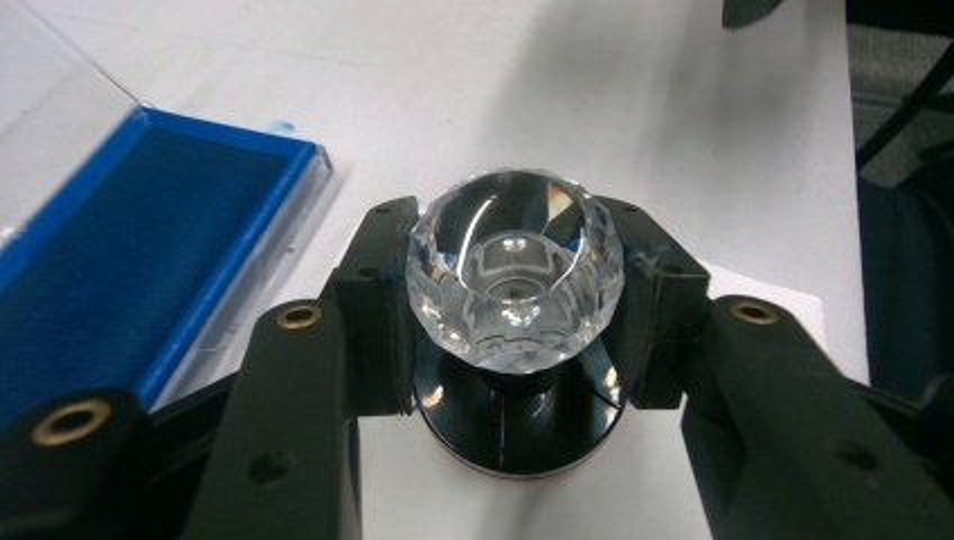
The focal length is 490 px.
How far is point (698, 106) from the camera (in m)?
0.204
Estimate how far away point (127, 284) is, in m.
0.159
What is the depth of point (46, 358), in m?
0.147
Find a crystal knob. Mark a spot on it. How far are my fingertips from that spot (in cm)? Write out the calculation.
Where the fingertips would meet: at (499, 249), depth ≈ 10.8 cm
Crystal knob: at (514, 253), depth ≈ 9.0 cm
Forward = object depth - fingertip depth = 9.0 - 10.8 = -1.8 cm
Right of the fingertips ≈ 0.2 cm
Down from the fingertips ≈ 0.1 cm
Straight-line distance = √(forward² + right² + down²) = √((-1.8)² + 0.2² + 0.1²) = 1.8 cm
